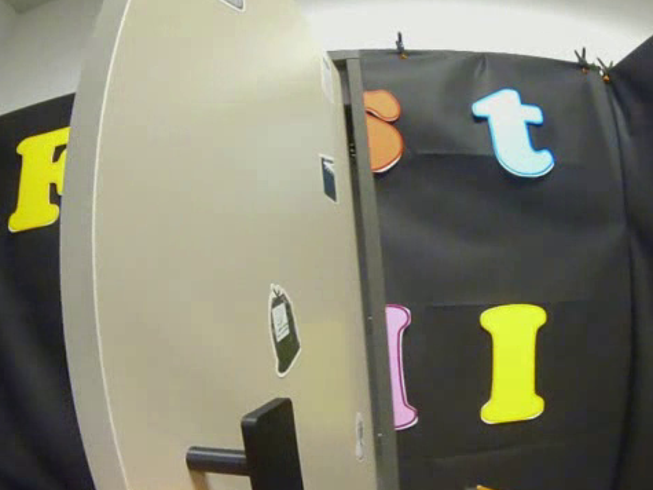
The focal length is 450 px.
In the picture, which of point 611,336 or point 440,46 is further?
point 440,46

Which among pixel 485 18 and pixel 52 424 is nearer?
pixel 52 424

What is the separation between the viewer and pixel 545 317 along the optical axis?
87.8cm

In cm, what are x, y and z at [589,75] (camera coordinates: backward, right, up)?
(-96.3, 66.5, 54.3)

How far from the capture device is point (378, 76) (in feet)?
3.256

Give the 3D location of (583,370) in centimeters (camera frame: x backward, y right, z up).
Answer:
(-85.2, 57.5, -30.6)

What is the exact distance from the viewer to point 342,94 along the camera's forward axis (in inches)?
18.62

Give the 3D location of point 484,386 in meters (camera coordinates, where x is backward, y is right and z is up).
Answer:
(-0.864, 0.334, -0.335)

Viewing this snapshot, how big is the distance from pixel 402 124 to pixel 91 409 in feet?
3.145

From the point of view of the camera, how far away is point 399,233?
925mm

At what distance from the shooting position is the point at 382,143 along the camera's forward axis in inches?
37.69

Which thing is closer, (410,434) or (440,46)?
(410,434)

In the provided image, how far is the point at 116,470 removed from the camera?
0.338 feet

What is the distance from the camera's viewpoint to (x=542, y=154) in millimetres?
934

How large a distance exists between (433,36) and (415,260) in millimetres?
674

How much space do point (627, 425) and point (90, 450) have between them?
1124 millimetres

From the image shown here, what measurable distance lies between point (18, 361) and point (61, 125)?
671 millimetres

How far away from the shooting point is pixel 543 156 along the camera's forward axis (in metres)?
0.933

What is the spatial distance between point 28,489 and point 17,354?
0.400 m

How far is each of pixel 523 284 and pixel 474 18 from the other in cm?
82.1

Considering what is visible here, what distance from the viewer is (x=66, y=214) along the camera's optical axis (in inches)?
4.68
